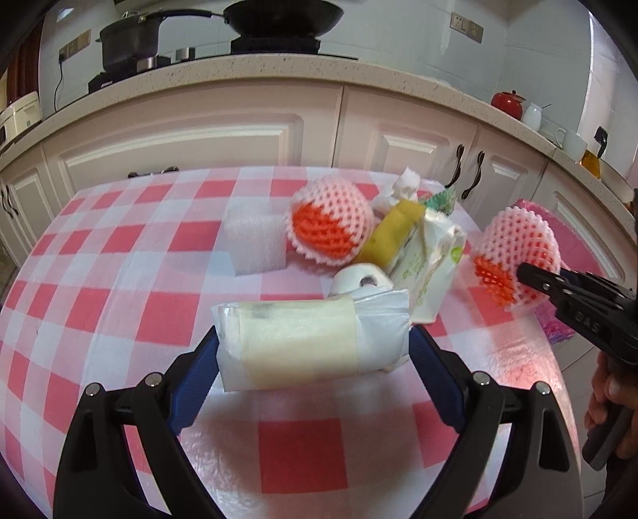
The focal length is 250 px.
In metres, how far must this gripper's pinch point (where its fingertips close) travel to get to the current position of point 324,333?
0.028

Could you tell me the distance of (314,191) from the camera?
19.9 centimetres

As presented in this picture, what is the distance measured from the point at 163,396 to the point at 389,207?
0.950ft

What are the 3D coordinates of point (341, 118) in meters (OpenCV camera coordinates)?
(0.041, -0.247, 0.370)

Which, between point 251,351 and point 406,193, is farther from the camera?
point 406,193

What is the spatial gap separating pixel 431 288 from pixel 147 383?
211mm

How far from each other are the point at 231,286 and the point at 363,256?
12.2 cm

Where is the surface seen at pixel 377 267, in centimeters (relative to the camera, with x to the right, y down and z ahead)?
(4.8, 0.4, 19.5)

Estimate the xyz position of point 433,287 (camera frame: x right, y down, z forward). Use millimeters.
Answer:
(102, 22, 200)

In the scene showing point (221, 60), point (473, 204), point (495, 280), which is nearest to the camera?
point (495, 280)

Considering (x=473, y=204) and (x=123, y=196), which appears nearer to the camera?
(x=123, y=196)

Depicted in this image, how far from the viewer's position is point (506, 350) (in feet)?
0.624

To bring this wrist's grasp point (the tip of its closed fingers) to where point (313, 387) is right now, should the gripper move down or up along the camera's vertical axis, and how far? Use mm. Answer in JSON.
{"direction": "down", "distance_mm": 56}

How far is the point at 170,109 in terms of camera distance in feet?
1.011

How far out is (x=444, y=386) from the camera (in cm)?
7.5

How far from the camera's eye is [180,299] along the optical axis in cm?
20.0

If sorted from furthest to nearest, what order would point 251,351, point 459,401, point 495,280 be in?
point 495,280, point 251,351, point 459,401

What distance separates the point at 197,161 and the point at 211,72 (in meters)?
0.176

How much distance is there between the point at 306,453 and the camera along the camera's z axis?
0.418 ft

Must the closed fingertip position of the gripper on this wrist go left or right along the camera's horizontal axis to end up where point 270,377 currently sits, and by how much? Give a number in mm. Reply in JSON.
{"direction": "left", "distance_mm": 21}

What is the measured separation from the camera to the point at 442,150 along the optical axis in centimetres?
41.8

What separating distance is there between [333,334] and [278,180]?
1.029 ft

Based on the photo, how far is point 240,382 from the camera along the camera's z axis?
0.102 metres

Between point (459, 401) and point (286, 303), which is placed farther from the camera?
point (286, 303)

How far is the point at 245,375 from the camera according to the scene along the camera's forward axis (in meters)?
0.100

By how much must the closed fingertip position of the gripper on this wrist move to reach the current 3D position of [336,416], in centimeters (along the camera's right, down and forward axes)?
(1.3, 7.3, 1.8)

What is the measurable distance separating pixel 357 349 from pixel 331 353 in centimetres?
1.2
